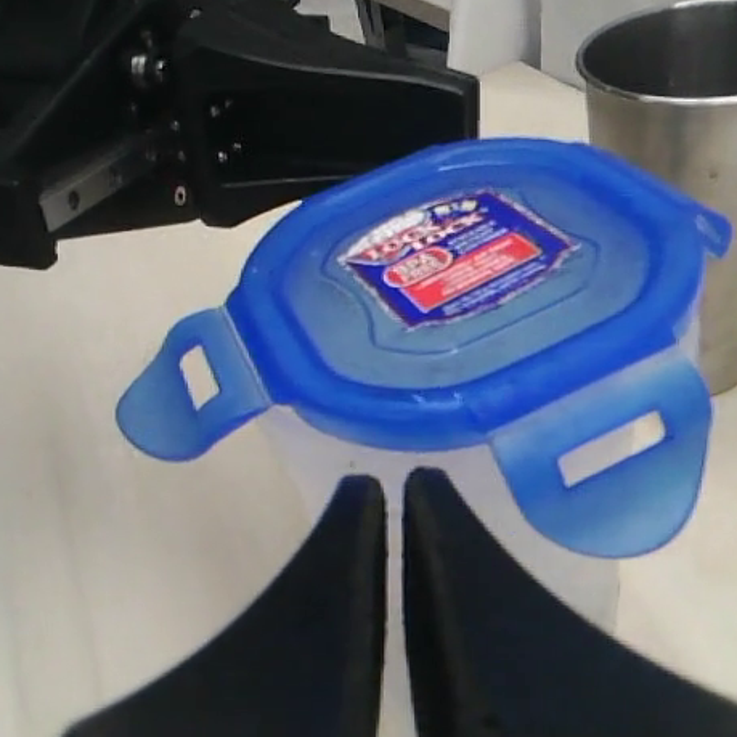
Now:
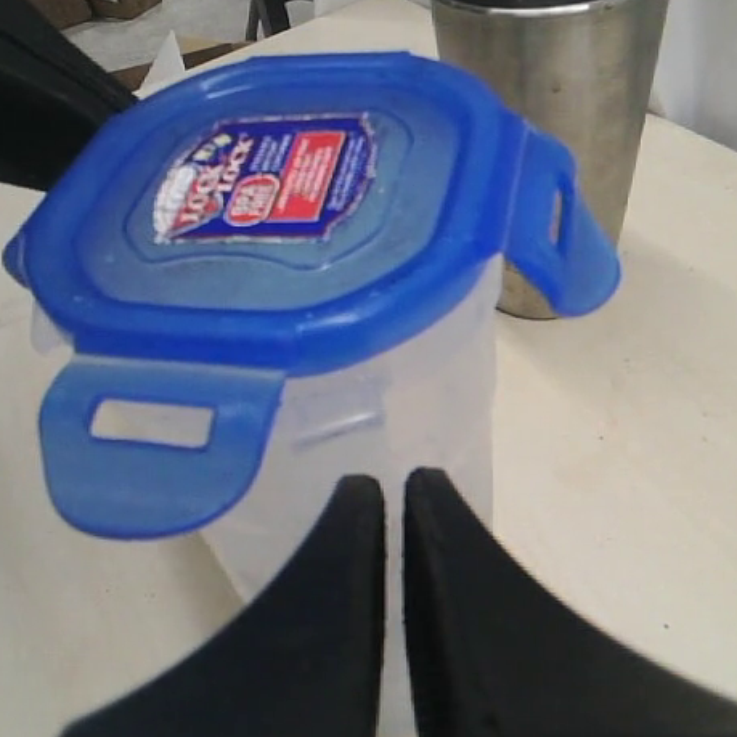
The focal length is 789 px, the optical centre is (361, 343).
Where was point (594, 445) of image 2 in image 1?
[736, 535]
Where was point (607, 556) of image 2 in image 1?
out of view
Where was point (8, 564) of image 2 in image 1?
[146, 600]
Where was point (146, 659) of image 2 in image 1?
hidden
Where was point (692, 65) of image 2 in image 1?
out of view
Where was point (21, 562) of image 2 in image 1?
[158, 600]
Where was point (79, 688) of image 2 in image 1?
hidden
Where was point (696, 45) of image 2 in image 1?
out of view
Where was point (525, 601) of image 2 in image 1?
on the gripper
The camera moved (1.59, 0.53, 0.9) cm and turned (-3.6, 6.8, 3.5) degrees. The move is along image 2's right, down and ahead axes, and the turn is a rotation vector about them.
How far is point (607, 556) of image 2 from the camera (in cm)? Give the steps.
In image 1: out of view, so can't triangulate
Depth ≈ 25.8 cm
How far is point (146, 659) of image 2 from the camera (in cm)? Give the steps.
In image 1: hidden, so can't triangulate
Depth ≈ 25.8 cm
